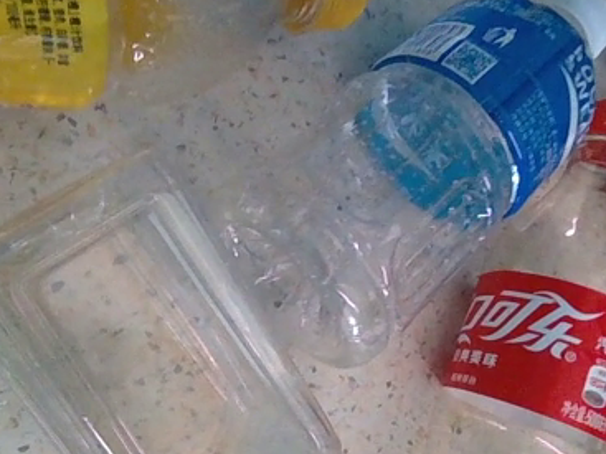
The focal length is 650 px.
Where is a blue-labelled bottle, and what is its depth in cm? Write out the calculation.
Position in the image: (436, 146)
Edges: (357, 77), (498, 223)
Apparent span = √((498 − 357)² + (223 − 77)²) = 203 px
Physical span ≈ 5.9 cm
Depth = focal length × physical span / apparent span = 650 × 5.9 / 203 = 18.9 cm
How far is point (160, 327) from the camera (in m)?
0.14
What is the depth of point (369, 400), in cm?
23.7
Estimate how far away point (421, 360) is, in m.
0.25
